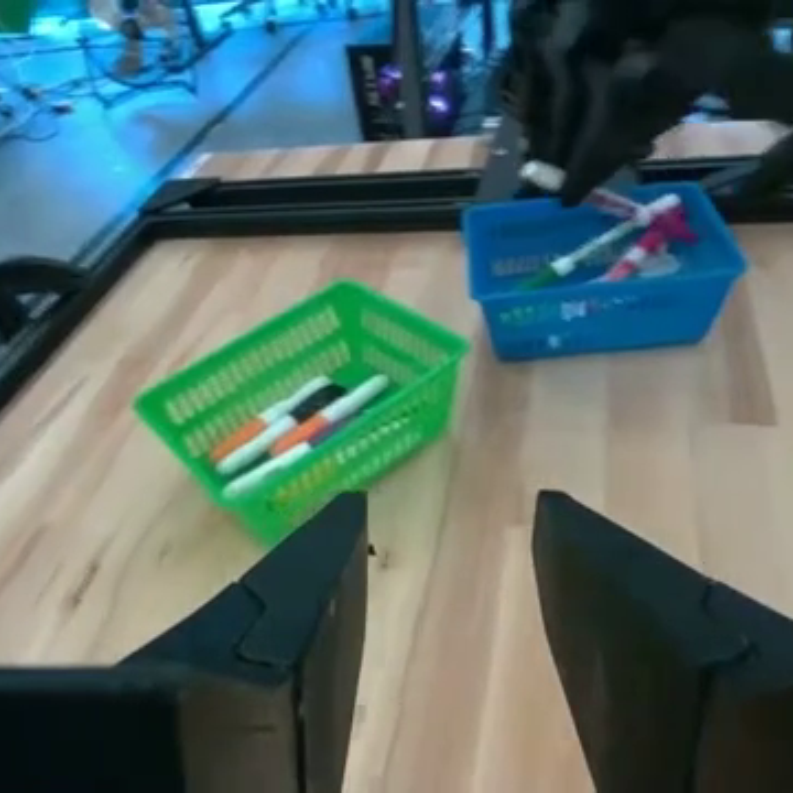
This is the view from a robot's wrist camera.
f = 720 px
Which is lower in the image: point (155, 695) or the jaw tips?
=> point (155, 695)
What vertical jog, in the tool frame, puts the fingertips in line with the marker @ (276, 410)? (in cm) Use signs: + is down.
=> 9.3
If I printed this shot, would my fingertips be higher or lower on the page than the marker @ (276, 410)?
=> lower
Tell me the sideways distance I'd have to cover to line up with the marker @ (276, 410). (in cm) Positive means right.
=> -7.8
